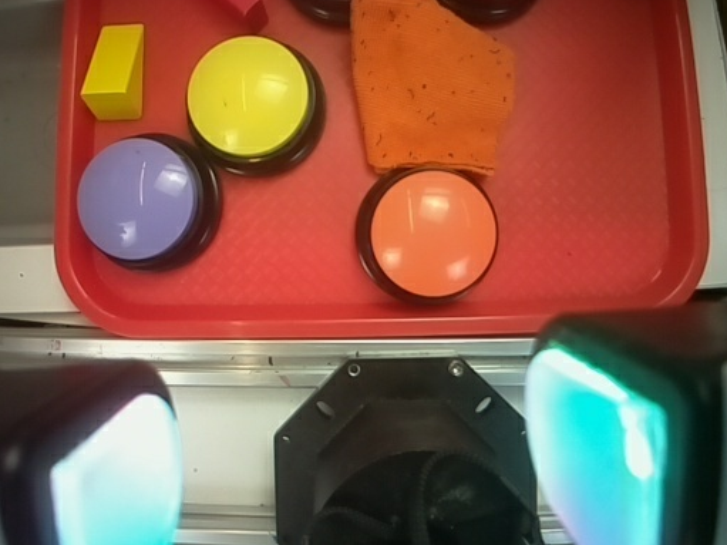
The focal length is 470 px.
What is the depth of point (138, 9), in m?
0.315
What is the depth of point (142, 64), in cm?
30.9
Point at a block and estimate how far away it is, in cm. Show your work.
Position in the image: (114, 80)
Edge pixels: (87, 72), (142, 72)
Size in the image = 142 - 87 = 55 px
Physical size: about 3.4 cm
Distance = focal length * physical size / size in the image = 470 * 3.4 / 55 = 29.1 cm
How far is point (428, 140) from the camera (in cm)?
28.7
